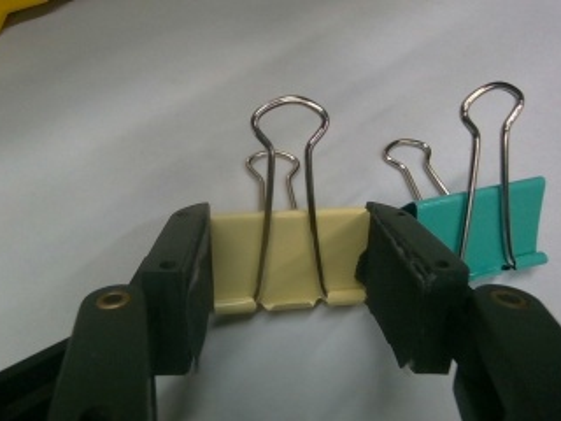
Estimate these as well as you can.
For this image, is the surface at (311, 264) less than 220mm away from the camera? Return a boolean.
Answer:
true
For this image, is the teal binder clip at (497, 223) less than 90mm away from the camera? Return a boolean.
Answer:
false
For this image, is the surface at (204, 179) less than 70mm away from the camera? Return a boolean.
Answer:
false
